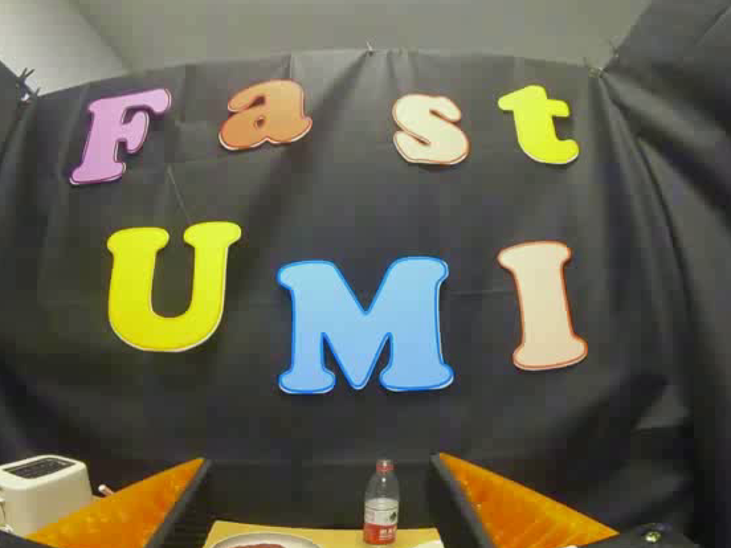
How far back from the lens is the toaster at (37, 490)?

around 17.5 inches

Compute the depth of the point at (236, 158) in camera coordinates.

around 38.3 inches

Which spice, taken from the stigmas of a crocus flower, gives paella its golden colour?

Saffron

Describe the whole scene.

Large colourful letters spelling "Fast UMI" are fixed to a black fabric backdrop. Below them, a bottle with a red cap and part of a plate are on a light wooden-looking surface, with a white toaster off to the left. Two orange gripper fingers reach in from the bottom of the view.

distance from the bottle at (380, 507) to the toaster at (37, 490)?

around 22.9 inches

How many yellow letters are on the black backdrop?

Two

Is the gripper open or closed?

Open

